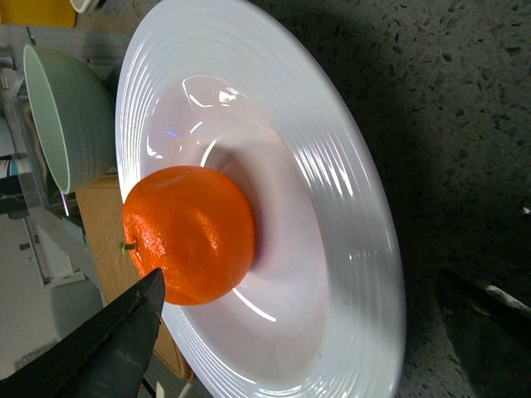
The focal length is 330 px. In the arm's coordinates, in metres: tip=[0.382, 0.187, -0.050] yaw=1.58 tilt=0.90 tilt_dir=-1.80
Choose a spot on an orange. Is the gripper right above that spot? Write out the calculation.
Orange: at (188, 225)
Spot straight below the gripper: (325, 261)
Offset right in the image ≈ -0.066 m
Offset up in the image ≈ -0.005 m (measured parallel to the ground, though from here the point appears above the landing spot)
Image right, in the arm's axes = (cos(yaw), sin(yaw)) = (cos(1.58), sin(1.58)) = (-0.009, 1.000)
Image up, in the arm's axes = (-sin(yaw), cos(yaw)) = (-1.000, -0.009)
Move = offset right * image right + offset up * image up = -0.066 * (-0.009, 1.000) + (-0.005) * (-1.000, -0.009) = (0.006, -0.066) m
Target = tip + move = (0.382, 0.187) + (0.006, -0.066) = (0.388, 0.121) m
Length of the move = sqrt(0.006^2 + (-0.066)^2) = 0.066 m
Lined up (within 0.02 m)? 0.066 >= 0.02, so no
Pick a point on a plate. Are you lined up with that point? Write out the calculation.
Plate: at (221, 93)
Spot straight below the gripper: (325, 261)
Offset right in the image ≈ -0.074 m
Offset up in the image ≈ 0.052 m
Image right, in the arm's axes = (cos(yaw), sin(yaw)) = (cos(1.58), sin(1.58)) = (-0.009, 1.000)
Image up, in the arm's axes = (-sin(yaw), cos(yaw)) = (-1.000, -0.009)
Move = offset right * image right + offset up * image up = -0.074 * (-0.009, 1.000) + 0.052 * (-1.000, -0.009) = (-0.051, -0.074) m
Target = tip + move = (0.382, 0.187) + (-0.051, -0.074) = (0.331, 0.113) m
Length of the move = sqrt((-0.051)^2 + (-0.074)^2) = 0.090 m
Lined up (within 0.02 m)? 0.090 >= 0.02, so no
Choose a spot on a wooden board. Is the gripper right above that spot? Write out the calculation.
Wooden board: at (98, 199)
Spot straight below the gripper: (325, 261)
Offset right in the image ≈ -0.368 m
Offset up in the image ≈ -0.080 m (measured parallel to the ground, though from here the point appears above the landing spot)
Image right, in the arm's axes = (cos(yaw), sin(yaw)) = (cos(1.58), sin(1.58)) = (-0.009, 1.000)
Image up, in the arm's axes = (-sin(yaw), cos(yaw)) = (-1.000, -0.009)
Move = offset right * image right + offset up * image up = -0.368 * (-0.009, 1.000) + (-0.080) * (-1.000, -0.009) = (0.083, -0.367) m
Target = tip + move = (0.382, 0.187) + (0.083, -0.367) = (0.465, -0.180) m
Length of the move = sqrt(0.083^2 + (-0.367)^2) = 0.376 m
Lined up (within 0.02 m)? 0.376 >= 0.02, so no
